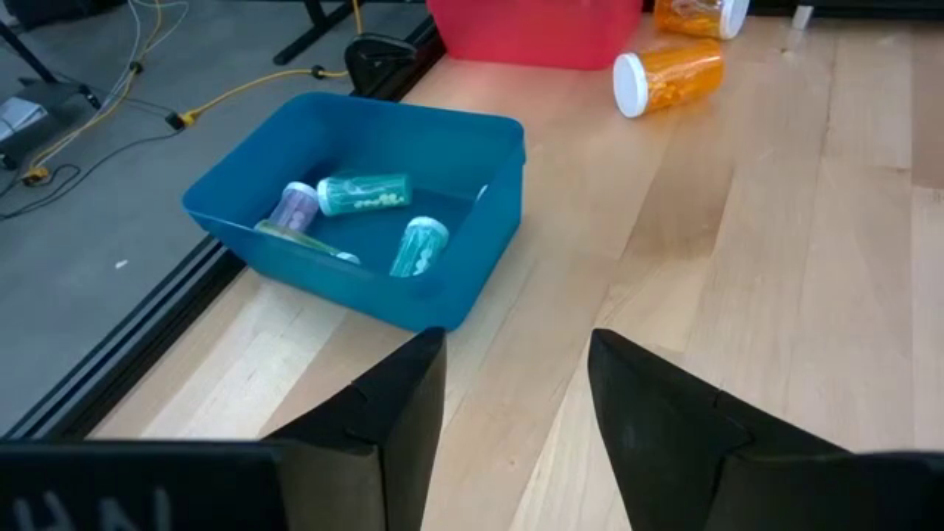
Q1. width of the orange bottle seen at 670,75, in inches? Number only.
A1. 1.5

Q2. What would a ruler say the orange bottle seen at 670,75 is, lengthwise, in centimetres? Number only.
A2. 7.9

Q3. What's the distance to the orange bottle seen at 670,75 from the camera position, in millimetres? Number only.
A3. 344

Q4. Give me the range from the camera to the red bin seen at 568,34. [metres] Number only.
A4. 0.397

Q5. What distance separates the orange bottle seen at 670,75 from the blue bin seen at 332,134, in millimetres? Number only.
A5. 253

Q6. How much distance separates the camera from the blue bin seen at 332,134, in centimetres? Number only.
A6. 36.0

